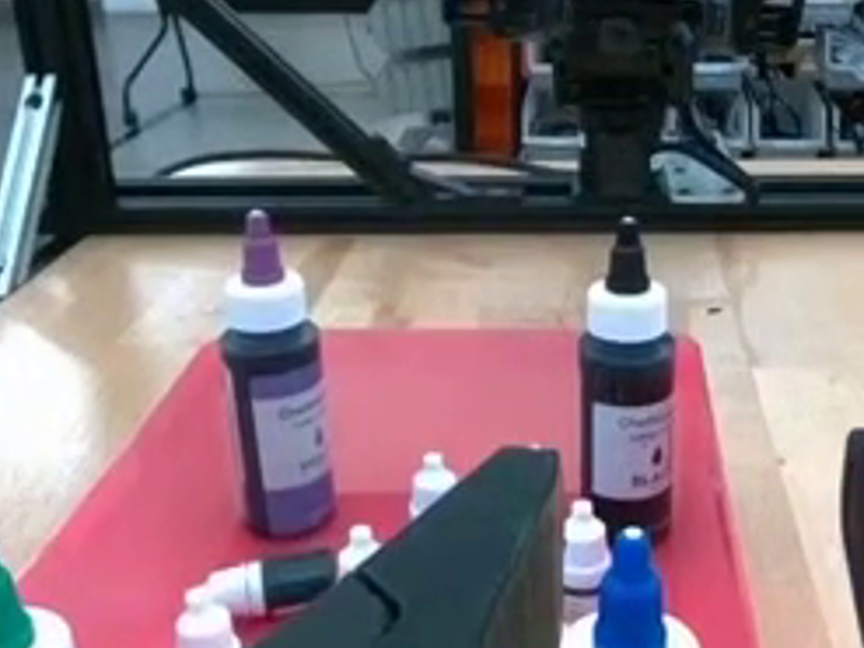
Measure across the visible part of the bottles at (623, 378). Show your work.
True span: about 3.3 cm
Opposite edges: (582, 378), (676, 378)
Span in the image = 676 - 582 = 94 px
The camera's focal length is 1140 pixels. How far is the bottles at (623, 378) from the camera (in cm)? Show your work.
Distance from the camera = focal length * true span / span in the image = 1140 * 3.3 / 94 = 40.0 cm
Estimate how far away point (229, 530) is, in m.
0.43
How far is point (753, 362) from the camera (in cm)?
56.5
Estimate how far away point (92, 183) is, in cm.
73.0
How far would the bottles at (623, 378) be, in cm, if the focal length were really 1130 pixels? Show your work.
Distance from the camera = focal length * true span / span in the image = 1130 * 3.3 / 94 = 39.7 cm
